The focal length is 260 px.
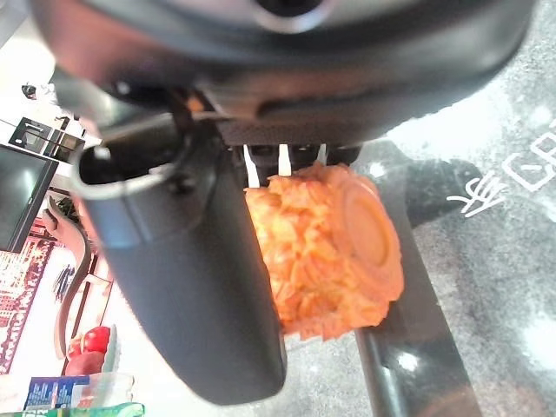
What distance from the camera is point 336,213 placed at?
0.088m

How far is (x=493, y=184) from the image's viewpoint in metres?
0.110

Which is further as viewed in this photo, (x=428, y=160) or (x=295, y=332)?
(x=428, y=160)

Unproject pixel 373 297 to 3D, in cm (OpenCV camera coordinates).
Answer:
(3.2, 2.7, 8.7)

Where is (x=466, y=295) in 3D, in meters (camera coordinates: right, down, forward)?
(0.077, 0.032, 0.106)

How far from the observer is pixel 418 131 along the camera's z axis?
14.8 centimetres

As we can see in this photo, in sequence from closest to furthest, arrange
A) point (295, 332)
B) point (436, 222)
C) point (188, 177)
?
point (188, 177), point (295, 332), point (436, 222)

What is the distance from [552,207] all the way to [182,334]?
127mm

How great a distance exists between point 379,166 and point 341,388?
0.128 metres

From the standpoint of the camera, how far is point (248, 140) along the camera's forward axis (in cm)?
7.3

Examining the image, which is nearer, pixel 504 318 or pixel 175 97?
pixel 175 97

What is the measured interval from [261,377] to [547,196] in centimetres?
11.7

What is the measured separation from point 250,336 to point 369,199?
69mm

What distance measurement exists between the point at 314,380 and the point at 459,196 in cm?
12.8

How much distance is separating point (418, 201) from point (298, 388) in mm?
132

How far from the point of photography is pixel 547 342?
0.275 feet

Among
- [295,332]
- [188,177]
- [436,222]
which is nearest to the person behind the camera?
[188,177]

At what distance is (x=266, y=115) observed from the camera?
54 millimetres

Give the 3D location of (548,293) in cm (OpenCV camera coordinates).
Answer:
(9.2, 2.6, 8.7)

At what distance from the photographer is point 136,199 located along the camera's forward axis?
3.7 cm

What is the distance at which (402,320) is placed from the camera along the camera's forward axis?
0.122 metres

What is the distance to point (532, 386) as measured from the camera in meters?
0.084

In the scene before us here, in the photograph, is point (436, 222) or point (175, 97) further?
point (436, 222)
